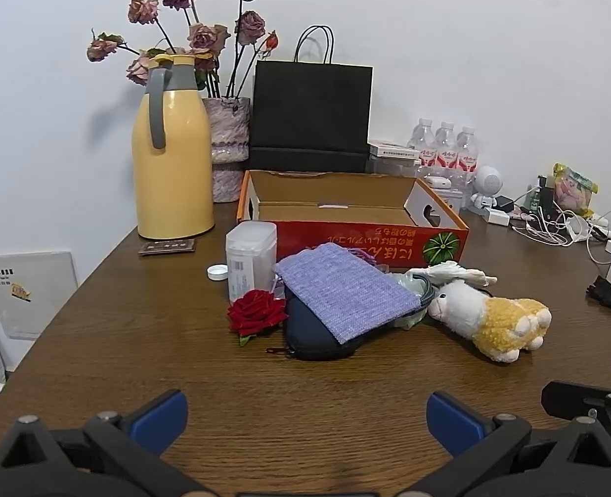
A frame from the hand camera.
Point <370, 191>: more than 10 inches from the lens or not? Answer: Yes.
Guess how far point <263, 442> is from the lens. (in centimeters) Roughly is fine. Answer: Estimated at 23 centimeters.
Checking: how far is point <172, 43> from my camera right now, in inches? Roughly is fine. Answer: The camera is 30 inches from point <172, 43>.
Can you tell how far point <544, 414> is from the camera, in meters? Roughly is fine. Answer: Roughly 0.25 meters from the viewpoint.
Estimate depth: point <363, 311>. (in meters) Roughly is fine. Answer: Approximately 0.33 meters.
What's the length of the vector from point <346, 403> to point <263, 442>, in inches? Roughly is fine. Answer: 3 inches
